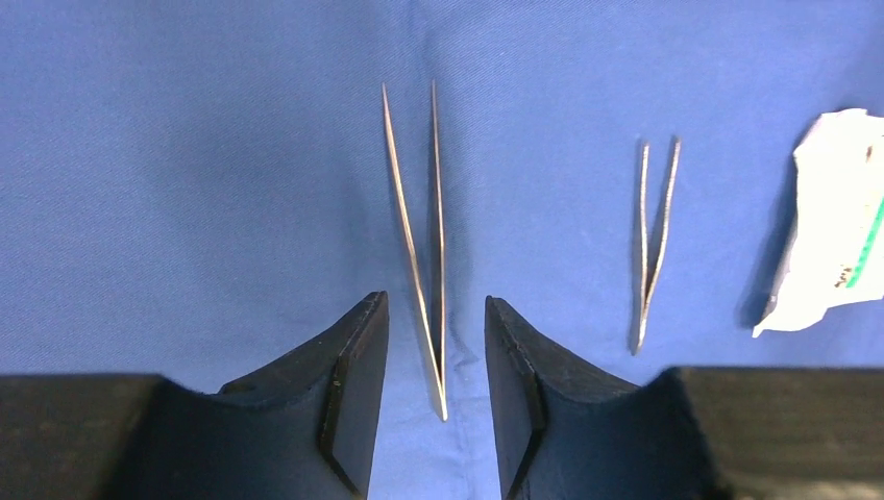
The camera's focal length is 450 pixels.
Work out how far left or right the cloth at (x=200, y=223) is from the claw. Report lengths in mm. Roughly 73 mm to the left.
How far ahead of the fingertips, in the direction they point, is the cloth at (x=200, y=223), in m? The cloth at (x=200, y=223) is 0.015 m ahead.
